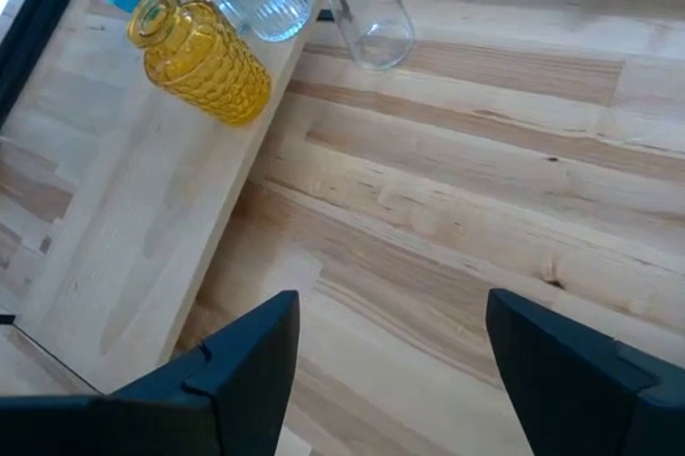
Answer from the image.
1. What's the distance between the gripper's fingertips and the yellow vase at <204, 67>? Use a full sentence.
Measured at the fingertips, my distance to the yellow vase at <204, 67> is 26.4cm.
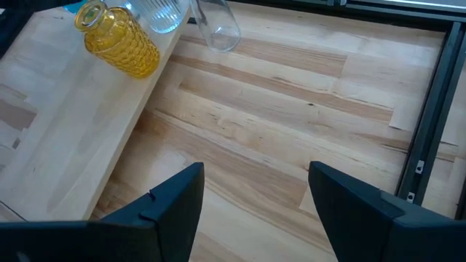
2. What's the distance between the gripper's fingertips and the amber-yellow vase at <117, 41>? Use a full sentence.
Measured at the fingertips, my distance to the amber-yellow vase at <117, 41> is 27.1cm.
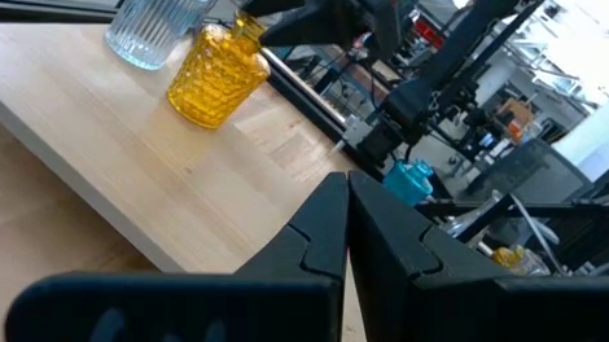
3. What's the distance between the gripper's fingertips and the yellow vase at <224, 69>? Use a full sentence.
Measured at the fingertips, my distance to the yellow vase at <224, 69> is 27.5cm.
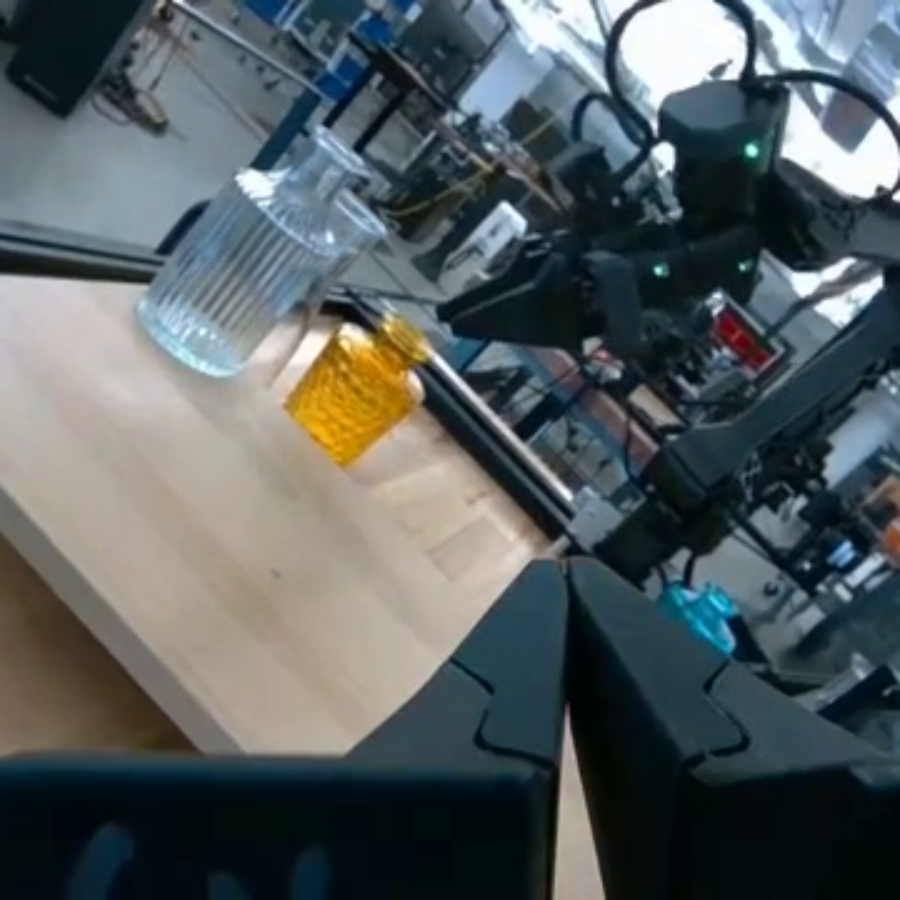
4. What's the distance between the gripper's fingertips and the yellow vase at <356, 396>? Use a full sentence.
Measured at the fingertips, my distance to the yellow vase at <356, 396> is 42.9cm.
